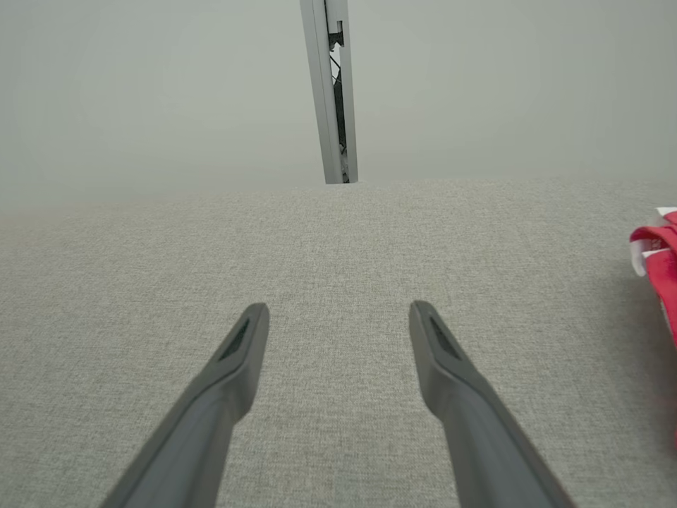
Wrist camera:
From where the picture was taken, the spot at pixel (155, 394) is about eighteen centimetres away.
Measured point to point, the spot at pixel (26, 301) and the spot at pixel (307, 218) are twenty-three centimetres apart.
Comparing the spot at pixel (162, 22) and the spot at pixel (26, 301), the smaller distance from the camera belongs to the spot at pixel (26, 301).
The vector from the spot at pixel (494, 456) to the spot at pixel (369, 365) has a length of twelve centimetres.
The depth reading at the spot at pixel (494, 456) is six centimetres.
